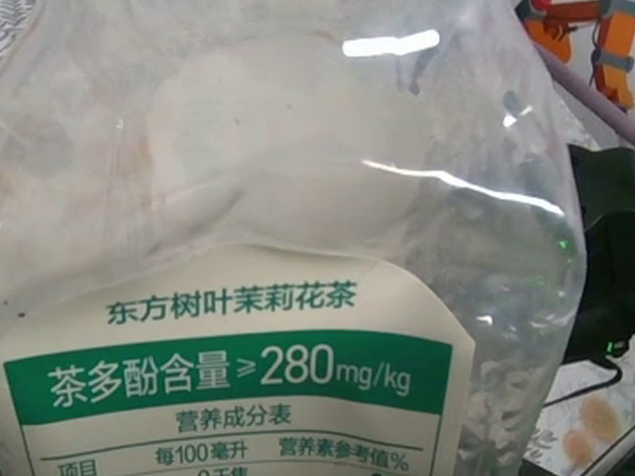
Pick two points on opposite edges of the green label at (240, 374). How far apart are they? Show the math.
Actual size ≈ 4.1 cm
Opposite edges: (9, 381), (448, 369)
Size in pixels = √((448 - 9)² + (381 - 369)²) = 439 px
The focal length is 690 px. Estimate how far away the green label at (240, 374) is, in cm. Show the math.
Depth = focal length × actual size / size in pixels = 690 × 4.1 / 439 = 6.4 cm
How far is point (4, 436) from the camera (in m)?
0.067
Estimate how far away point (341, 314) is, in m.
0.061
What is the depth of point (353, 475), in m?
0.070
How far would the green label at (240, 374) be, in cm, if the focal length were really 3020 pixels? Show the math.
Depth = focal length × actual size / size in pixels = 3020 × 4.1 / 439 = 28.2 cm
